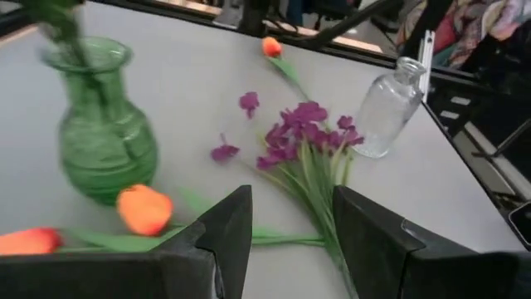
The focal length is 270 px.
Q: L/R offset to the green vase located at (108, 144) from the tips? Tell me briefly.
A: Maybe 128mm to the left.
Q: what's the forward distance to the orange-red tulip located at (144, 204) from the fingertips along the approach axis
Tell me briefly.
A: 91mm forward.
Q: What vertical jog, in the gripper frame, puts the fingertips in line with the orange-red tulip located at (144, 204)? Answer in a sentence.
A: It's 58mm down.
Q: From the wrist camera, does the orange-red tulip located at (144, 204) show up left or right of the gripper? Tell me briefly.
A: Left.
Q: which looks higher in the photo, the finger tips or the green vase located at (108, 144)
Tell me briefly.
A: The green vase located at (108, 144) is higher in the photo.
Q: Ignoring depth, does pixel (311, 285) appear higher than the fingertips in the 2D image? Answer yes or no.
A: No.
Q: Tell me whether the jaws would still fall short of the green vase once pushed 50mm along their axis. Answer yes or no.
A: Yes
